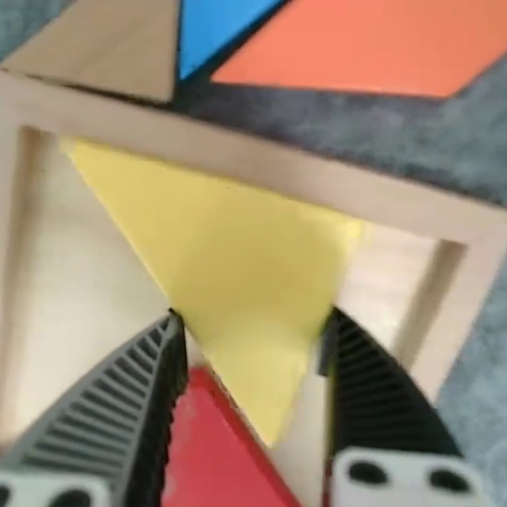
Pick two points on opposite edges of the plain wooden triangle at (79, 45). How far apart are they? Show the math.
Actual size ≈ 3.0 cm
Edge pixels: (26, 43), (175, 51)
Size in the image = √((175 − 26)² + (51 − 43)²) = 149 px
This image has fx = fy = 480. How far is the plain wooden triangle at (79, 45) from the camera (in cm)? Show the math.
Depth = focal length × actual size / size in the image = 480 × 3.0 / 149 = 9.7 cm
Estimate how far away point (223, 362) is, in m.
0.12
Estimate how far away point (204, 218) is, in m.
0.11
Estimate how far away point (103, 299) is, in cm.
12.2
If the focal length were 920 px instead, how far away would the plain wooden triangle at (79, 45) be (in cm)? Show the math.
Depth = focal length × actual size / size in the image = 920 × 3.0 / 149 = 18.5 cm
